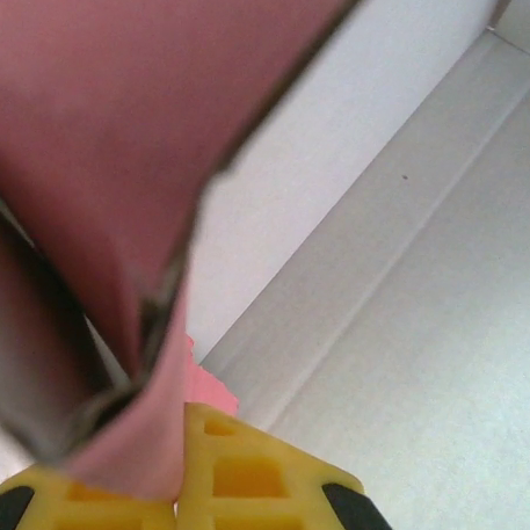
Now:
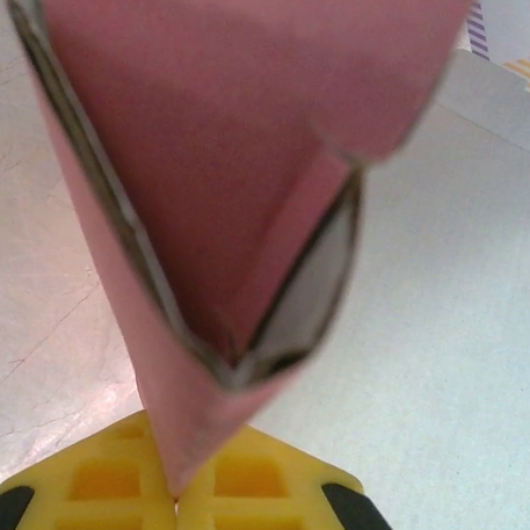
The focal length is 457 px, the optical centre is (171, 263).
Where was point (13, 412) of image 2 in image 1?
[8, 458]
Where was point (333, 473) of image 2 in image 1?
on the gripper
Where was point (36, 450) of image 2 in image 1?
hidden
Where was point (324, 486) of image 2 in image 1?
on the gripper
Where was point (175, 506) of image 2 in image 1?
on the gripper
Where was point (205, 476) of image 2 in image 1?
on the gripper
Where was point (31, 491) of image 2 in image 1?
on the gripper
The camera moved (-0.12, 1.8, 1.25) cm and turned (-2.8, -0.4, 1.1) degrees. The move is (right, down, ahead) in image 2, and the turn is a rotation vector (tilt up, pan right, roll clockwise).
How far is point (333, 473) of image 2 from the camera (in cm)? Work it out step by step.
Match in image 1: it moves with the camera, so can't triangulate
Depth ≈ 6.6 cm
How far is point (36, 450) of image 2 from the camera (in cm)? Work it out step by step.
Match in image 1: hidden, so can't triangulate
Depth ≈ 25.7 cm
